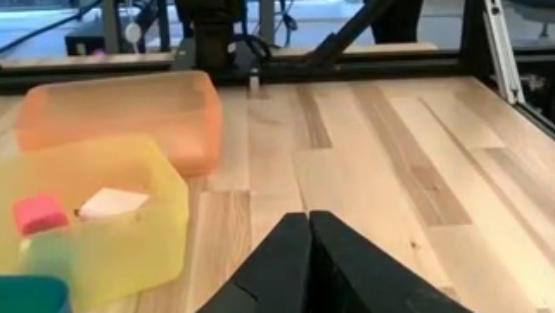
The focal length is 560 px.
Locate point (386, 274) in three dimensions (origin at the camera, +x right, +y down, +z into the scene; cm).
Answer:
(1.5, 1.6, 7.8)

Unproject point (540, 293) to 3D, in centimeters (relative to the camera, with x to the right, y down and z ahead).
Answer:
(17.5, 9.1, 38.0)

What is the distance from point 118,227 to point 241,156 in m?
0.235

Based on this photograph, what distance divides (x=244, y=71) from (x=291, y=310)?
0.732 metres

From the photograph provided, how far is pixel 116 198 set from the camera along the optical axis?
44.3 centimetres

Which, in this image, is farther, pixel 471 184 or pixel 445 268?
pixel 471 184

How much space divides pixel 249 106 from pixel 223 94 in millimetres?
62

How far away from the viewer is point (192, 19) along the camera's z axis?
2.442 feet

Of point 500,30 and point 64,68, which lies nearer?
point 500,30

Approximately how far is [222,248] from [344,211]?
112 millimetres

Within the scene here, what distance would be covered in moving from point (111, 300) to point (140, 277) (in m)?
0.024

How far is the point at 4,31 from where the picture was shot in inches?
168.99

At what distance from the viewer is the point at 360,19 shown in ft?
2.568

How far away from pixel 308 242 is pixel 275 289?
0.062ft

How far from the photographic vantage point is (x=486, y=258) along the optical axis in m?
0.414

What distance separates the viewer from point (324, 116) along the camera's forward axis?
2.217 ft

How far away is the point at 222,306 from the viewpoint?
0.224ft

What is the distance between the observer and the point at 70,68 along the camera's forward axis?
2.738 feet

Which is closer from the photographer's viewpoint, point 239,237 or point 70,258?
point 70,258

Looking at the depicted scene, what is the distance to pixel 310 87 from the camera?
2.556 feet

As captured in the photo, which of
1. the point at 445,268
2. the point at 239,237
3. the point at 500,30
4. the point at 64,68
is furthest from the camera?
the point at 64,68

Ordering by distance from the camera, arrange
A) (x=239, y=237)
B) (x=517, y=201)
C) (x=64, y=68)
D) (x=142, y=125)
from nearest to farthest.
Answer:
(x=239, y=237)
(x=517, y=201)
(x=142, y=125)
(x=64, y=68)

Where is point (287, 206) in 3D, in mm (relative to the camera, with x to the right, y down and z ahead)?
(8, 43, 487)
